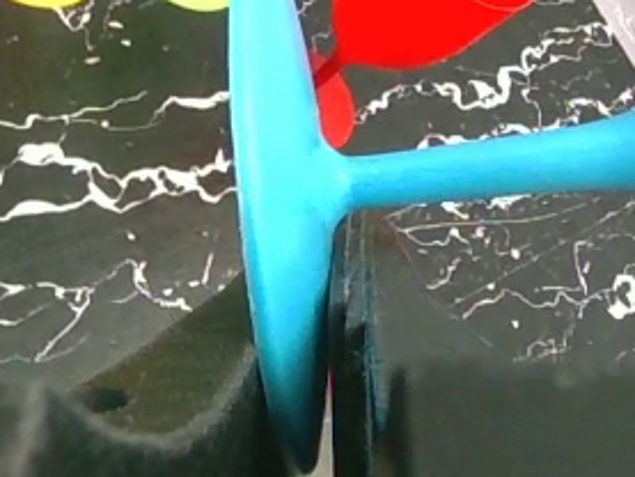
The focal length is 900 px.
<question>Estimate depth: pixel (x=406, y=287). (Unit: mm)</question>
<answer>Roughly 105 mm from the viewpoint.</answer>
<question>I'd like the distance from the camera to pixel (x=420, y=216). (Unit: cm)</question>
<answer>Somewhere near 54.5 cm.</answer>
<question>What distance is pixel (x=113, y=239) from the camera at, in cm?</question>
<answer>That's 43.7 cm.</answer>
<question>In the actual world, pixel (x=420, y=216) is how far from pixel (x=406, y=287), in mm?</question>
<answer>444 mm or so.</answer>
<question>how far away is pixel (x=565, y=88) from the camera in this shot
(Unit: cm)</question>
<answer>Somewhere near 67.7 cm.</answer>
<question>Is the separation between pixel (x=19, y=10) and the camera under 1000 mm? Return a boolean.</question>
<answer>True</answer>
